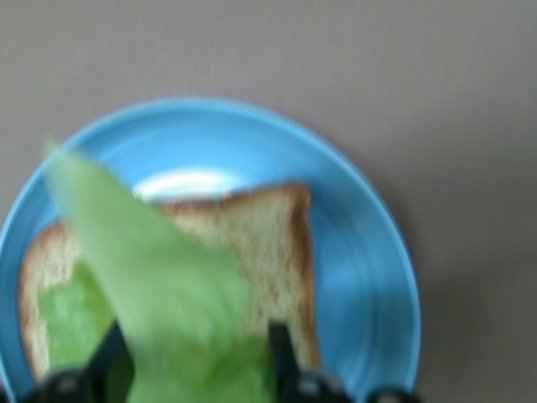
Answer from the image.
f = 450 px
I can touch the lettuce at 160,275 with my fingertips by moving 1 cm left, 3 cm up and 1 cm back.
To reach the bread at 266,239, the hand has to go right.
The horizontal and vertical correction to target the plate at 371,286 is 7 cm right and 1 cm up.
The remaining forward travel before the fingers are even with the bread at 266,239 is 4 cm.
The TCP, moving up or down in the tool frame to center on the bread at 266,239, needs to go 3 cm up.
